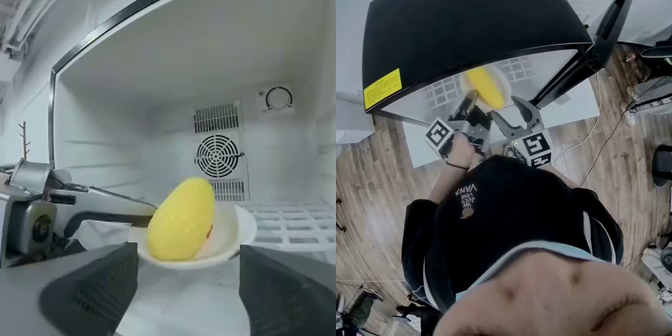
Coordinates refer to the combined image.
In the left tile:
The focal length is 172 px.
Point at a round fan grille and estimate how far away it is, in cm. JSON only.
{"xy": [218, 154], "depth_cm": 31.7}
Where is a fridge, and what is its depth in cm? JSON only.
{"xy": [282, 38], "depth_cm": 16.9}
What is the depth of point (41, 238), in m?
0.106
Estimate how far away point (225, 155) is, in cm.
31.2
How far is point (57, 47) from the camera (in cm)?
148.1
